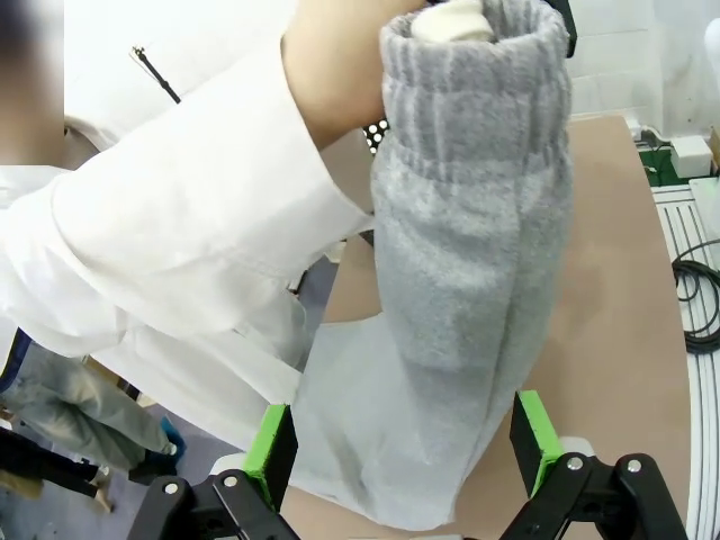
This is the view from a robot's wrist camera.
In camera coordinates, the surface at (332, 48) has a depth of 12.1 cm.
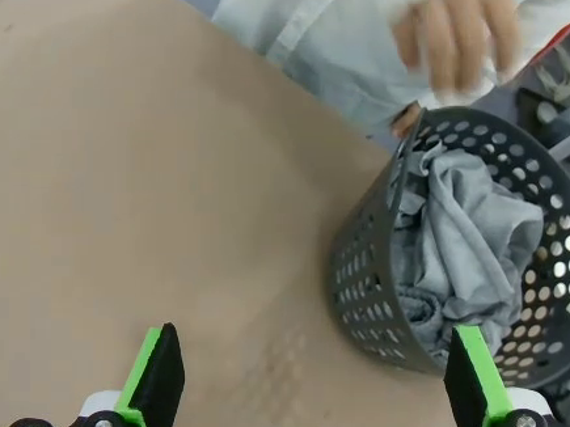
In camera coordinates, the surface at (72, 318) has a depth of 44.3 cm.
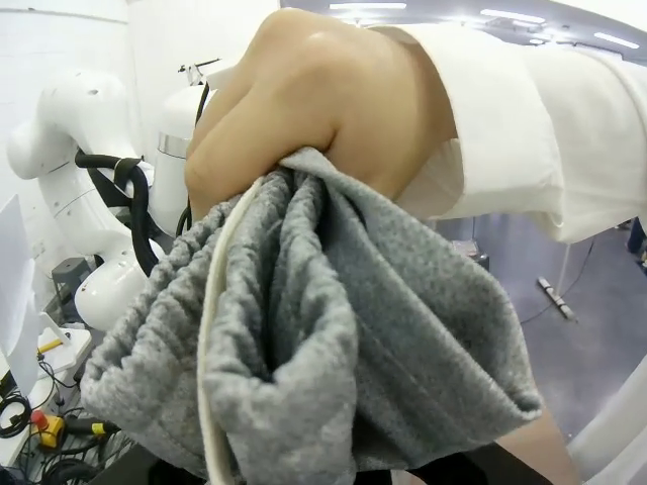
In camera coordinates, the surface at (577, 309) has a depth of 201.9 cm.
